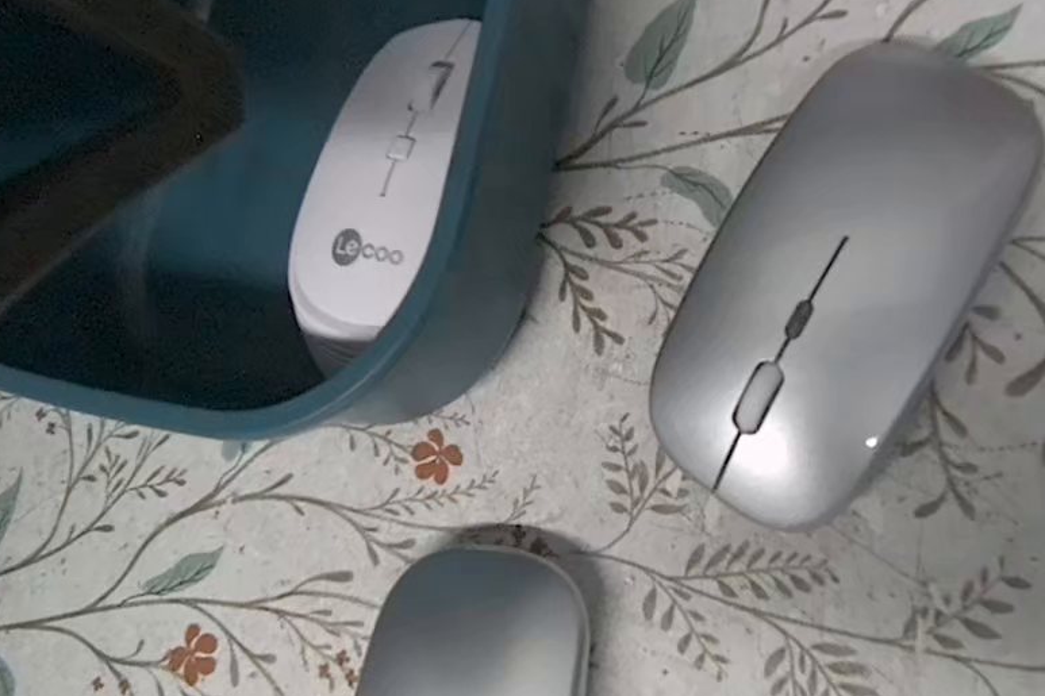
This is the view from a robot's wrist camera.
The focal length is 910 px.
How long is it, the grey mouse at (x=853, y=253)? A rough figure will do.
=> I'd put the grey mouse at (x=853, y=253) at 109 mm.
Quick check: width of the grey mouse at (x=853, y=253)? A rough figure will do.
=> Around 55 mm across.
